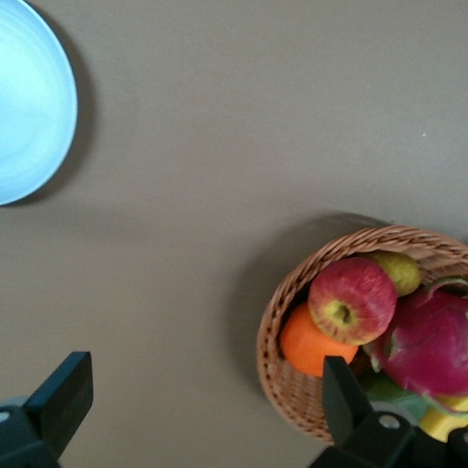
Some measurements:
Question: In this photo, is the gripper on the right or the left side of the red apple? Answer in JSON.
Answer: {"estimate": "left"}

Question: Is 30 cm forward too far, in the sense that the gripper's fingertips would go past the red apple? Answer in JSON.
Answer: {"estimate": true}

